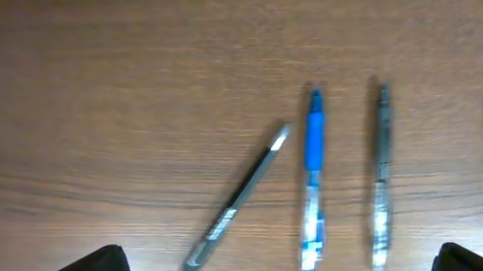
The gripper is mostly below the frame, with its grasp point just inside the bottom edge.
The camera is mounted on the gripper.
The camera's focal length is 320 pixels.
fingertips—the black pen at column 194, row 261 distance?
approx. 6.8 inches
Say the depth of the blue pen at column 311, row 247.
approx. 9.3 inches
Relative to the gripper, how far over to the left or right is the blue pen at column 311, row 247?
right 0.8 inches
